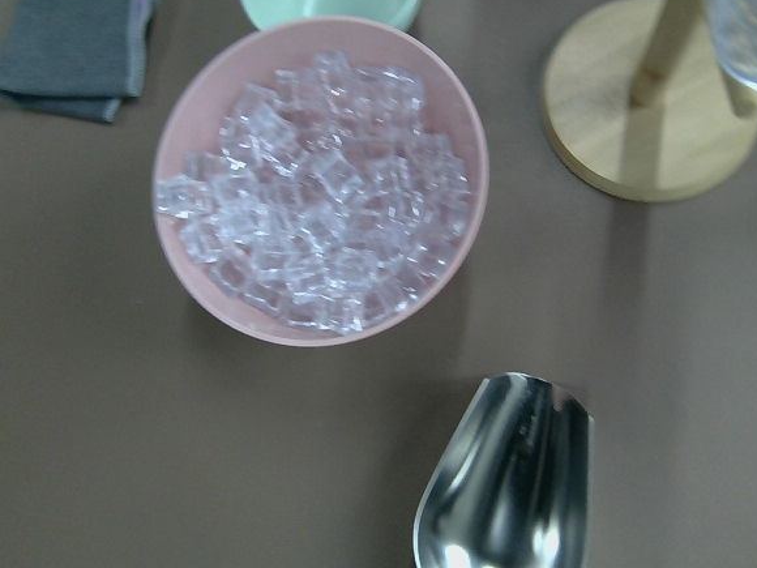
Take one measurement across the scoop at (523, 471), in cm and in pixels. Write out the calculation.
Real size ≈ 9.0 cm
Opposite edges: (434, 468), (589, 474)
Size in the image = √((589 - 434)² + (474 - 468)²) = 155 px
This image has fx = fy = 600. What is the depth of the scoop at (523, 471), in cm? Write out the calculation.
Depth = focal length · real size / size in the image = 600 · 9.0 / 155 = 34.8 cm
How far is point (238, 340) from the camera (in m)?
0.435
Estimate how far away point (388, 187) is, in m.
0.381
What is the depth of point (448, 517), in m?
0.346
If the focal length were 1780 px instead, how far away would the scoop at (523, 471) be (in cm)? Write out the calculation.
Depth = focal length · real size / size in the image = 1780 · 9.0 / 155 = 103.4 cm
